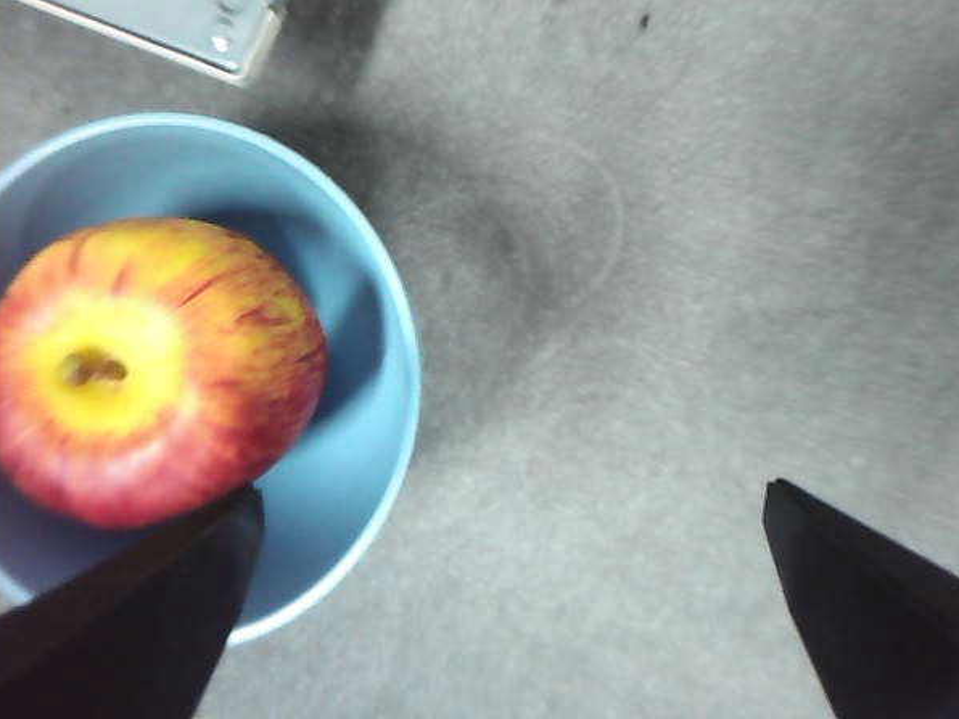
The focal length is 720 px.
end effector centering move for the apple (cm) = 7.6 to the left; 1.2 up
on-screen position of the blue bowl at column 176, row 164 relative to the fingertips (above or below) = above
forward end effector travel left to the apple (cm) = 3.8
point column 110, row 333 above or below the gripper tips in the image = above
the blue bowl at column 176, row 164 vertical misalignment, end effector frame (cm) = 4.5 up
